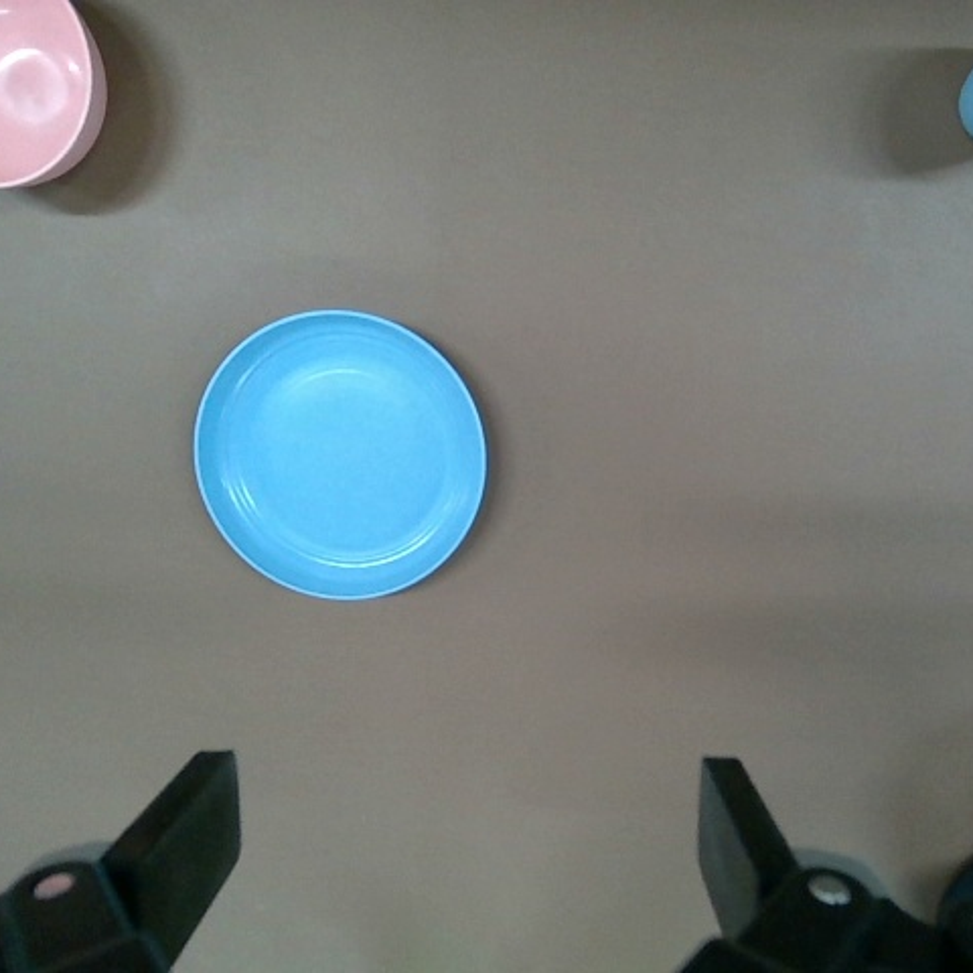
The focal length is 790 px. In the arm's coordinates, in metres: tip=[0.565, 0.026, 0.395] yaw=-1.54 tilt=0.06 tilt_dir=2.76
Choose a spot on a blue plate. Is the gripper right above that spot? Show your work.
Blue plate: pixel (341, 446)
Going straight down, the gripper lands at: (520, 478)
Gap right in the image ≈ -0.125 m
Gap up in the image ≈ 0.025 m
Image right, in the arm's axes = (cos(yaw), sin(yaw)) = (cos(-1.54), sin(-1.54)) = (0.031, -1.000)
Image up, in the arm's axes = (-sin(yaw), cos(yaw)) = (1.000, 0.031)
Move = gap right * image right + gap up * image up = -0.125 * (0.031, -1.000) + 0.025 * (1.000, 0.031) = (0.021, 0.126) m
New position = tip + move = (0.565, 0.026) + (0.021, 0.126) = (0.586, 0.152) m
Length of the move = sqrt(0.021^2 + 0.126^2) = 0.128 m
Lined up (within 0.02 m)? 0.128 >= 0.02, so no
